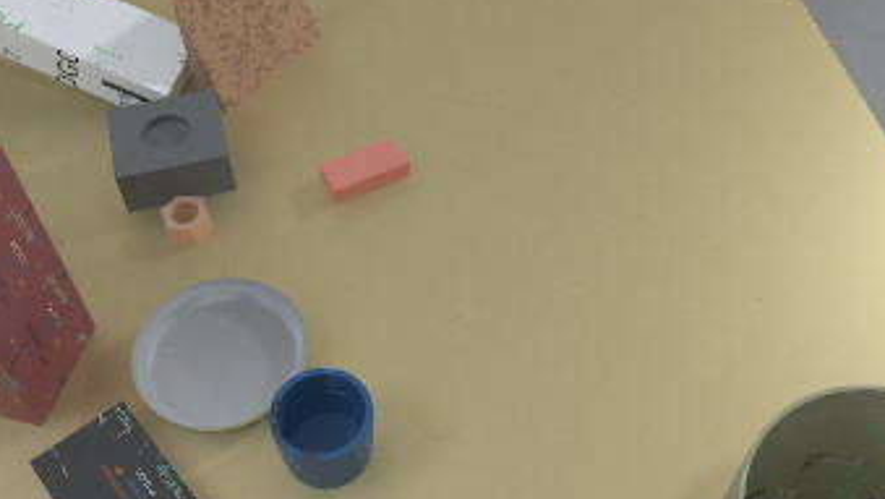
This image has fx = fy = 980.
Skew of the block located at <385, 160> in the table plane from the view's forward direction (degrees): 62
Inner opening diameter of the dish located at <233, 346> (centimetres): 9
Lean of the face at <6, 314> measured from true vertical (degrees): 0
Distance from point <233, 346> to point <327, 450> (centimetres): 8
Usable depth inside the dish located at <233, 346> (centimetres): 1
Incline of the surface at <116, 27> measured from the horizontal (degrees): 20
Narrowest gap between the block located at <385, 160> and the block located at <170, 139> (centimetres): 5
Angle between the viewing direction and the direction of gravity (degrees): 37
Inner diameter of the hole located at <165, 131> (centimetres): 3
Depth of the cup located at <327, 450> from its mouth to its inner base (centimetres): 4
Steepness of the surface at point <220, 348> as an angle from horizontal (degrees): 0
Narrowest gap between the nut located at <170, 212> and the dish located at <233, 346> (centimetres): 4
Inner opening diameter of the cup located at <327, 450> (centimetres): 4
